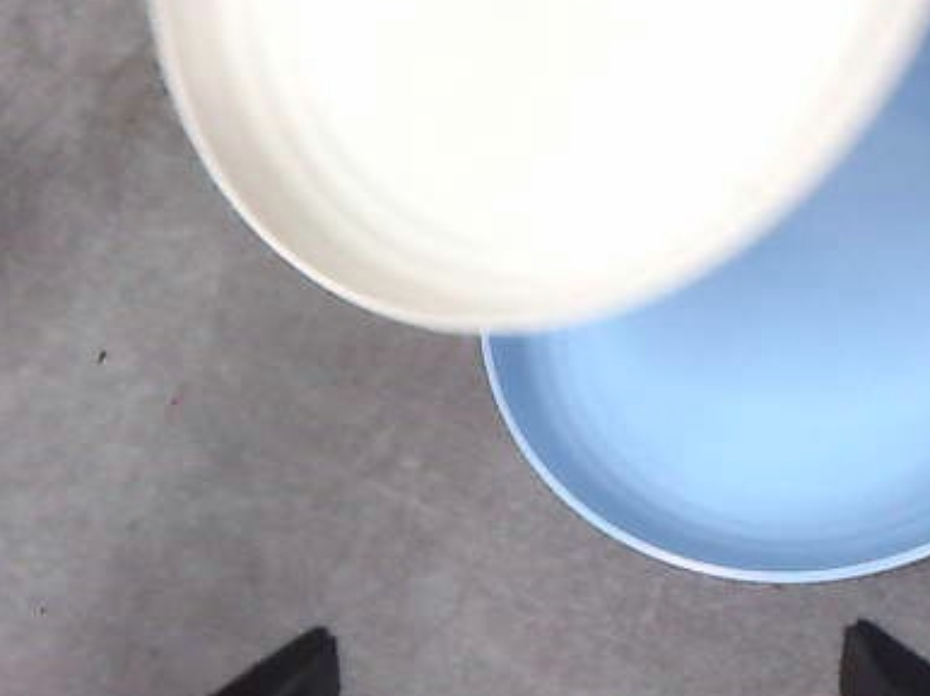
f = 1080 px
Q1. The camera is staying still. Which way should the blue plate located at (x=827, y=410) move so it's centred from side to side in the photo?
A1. left

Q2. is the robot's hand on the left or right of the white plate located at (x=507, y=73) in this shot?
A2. right

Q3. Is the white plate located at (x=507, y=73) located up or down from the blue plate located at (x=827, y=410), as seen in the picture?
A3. up

